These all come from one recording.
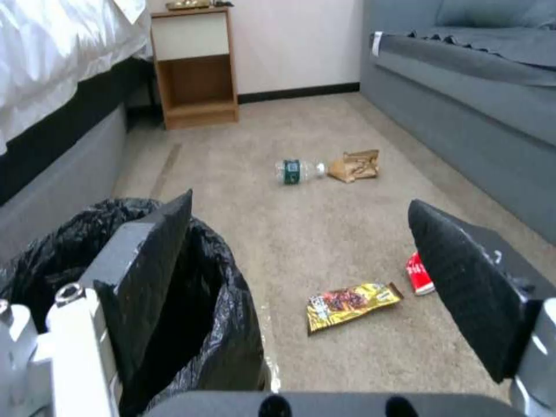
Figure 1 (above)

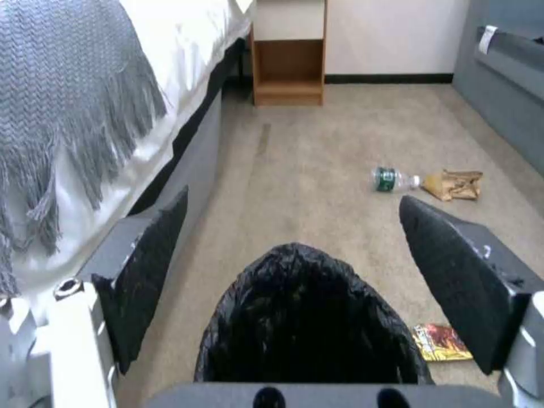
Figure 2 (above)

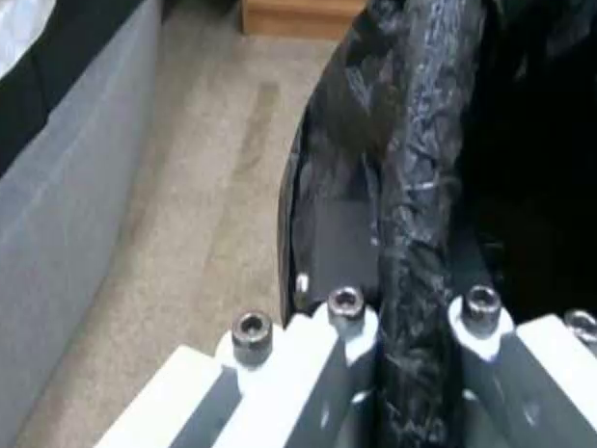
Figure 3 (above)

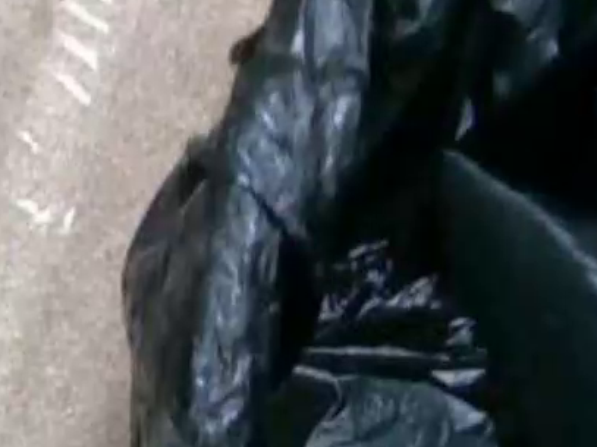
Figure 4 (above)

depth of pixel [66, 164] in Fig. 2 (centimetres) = 34
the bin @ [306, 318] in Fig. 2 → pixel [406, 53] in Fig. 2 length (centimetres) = 171
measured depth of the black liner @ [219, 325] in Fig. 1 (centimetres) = 22
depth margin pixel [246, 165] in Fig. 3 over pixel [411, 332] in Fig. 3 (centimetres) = 76
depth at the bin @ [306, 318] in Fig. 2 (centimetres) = 44
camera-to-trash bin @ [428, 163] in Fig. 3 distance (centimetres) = 9
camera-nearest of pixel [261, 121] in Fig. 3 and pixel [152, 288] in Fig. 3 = pixel [152, 288] in Fig. 3
